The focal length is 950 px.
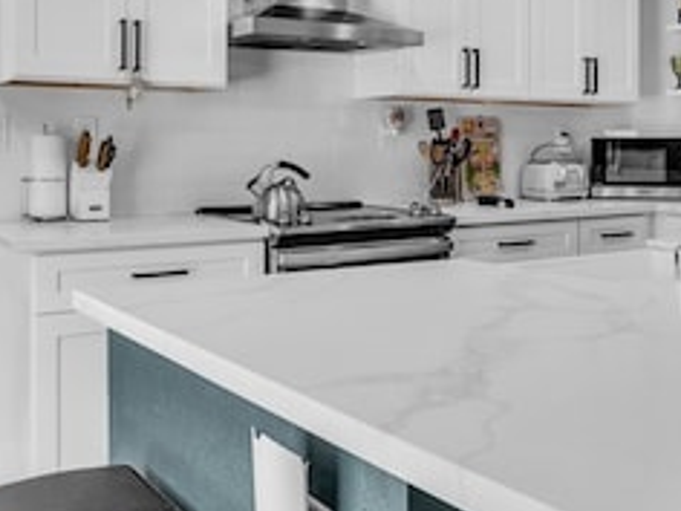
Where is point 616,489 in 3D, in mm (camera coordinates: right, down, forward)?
(195, 163, 695)

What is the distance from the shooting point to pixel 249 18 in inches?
132

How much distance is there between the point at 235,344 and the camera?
1173mm

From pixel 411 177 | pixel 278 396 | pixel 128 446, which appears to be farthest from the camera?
pixel 411 177

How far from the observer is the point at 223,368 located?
42.9 inches

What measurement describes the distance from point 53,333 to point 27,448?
48 centimetres

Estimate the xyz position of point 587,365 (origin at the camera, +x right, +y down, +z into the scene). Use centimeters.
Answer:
(27, 12, 107)

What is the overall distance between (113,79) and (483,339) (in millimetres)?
2281

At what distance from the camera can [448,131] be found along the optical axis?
14.6 ft

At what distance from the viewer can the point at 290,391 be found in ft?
3.16

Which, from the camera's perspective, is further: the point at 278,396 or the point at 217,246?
the point at 217,246

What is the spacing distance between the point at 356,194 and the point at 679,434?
134 inches

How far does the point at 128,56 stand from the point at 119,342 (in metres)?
1.64

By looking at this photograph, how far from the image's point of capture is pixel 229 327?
128 centimetres

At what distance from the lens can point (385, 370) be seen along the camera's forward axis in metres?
1.04

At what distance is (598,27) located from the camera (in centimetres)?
442

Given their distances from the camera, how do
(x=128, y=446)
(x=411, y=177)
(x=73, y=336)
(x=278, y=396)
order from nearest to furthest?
(x=278, y=396), (x=128, y=446), (x=73, y=336), (x=411, y=177)

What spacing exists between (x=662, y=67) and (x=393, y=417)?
4.33 meters

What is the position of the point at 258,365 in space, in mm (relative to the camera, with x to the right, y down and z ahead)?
(-91, 117, 1066)

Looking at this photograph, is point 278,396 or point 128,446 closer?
point 278,396

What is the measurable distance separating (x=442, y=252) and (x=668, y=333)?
2.33 meters

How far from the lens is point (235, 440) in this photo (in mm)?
1361
